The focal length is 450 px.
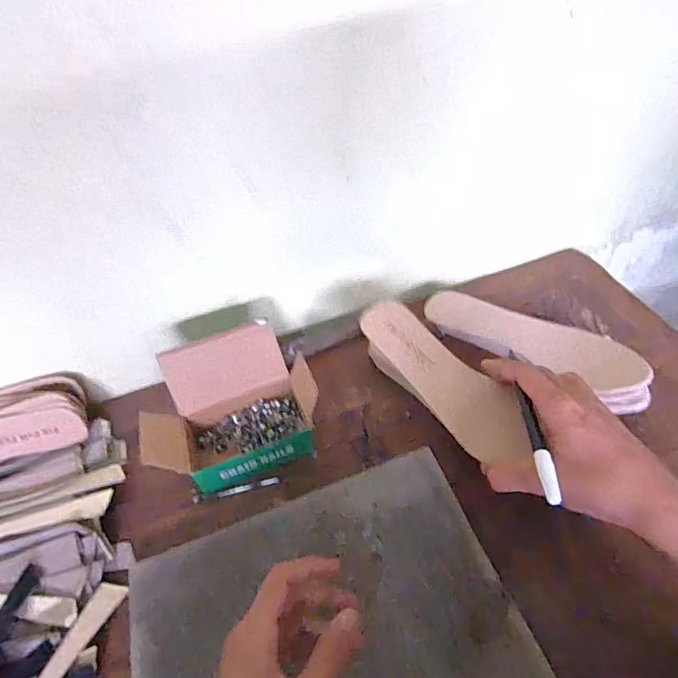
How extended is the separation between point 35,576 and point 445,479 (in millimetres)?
373

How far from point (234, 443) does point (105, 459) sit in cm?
14.2

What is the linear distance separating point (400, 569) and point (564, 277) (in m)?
0.437

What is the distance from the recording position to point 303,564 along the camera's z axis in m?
0.306

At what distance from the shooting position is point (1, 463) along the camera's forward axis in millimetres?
495

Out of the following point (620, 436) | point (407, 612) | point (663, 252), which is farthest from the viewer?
point (663, 252)

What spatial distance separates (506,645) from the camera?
340 mm

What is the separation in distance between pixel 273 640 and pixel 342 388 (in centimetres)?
27.6

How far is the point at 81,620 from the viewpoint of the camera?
14.88 inches

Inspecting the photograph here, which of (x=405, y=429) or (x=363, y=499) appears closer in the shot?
(x=363, y=499)

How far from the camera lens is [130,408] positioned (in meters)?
0.539

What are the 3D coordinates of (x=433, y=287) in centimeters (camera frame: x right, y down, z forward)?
(12.9, -7.0, 62.1)

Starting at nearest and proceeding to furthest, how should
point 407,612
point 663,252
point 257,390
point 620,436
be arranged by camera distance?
point 620,436 → point 407,612 → point 257,390 → point 663,252

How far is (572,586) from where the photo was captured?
386 millimetres

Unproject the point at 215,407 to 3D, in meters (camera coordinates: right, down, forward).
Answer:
(-0.132, 0.073, 0.486)

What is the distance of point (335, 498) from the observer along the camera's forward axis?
43.5 centimetres

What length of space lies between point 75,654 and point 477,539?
337mm

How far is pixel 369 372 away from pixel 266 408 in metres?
0.125

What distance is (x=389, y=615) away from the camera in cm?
36.0

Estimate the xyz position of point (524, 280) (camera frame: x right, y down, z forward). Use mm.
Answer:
(249, -79, 611)

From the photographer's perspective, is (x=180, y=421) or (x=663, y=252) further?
(x=663, y=252)

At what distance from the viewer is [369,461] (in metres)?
0.469
